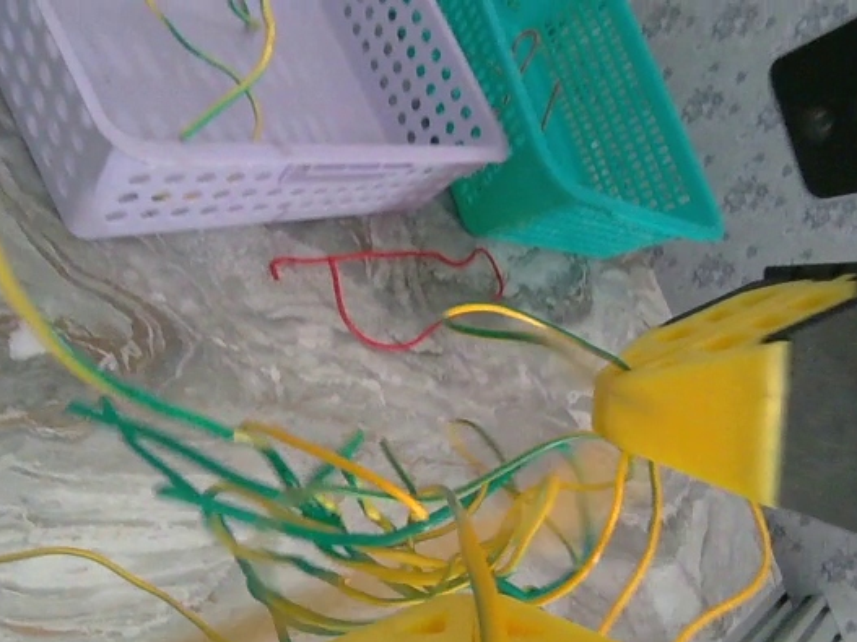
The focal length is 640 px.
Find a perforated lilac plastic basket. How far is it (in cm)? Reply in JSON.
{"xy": [378, 114], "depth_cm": 45.3}
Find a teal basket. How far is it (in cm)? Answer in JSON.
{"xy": [620, 125], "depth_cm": 61.3}
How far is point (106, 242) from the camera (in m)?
0.29
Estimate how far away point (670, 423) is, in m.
0.14
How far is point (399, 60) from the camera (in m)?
0.43
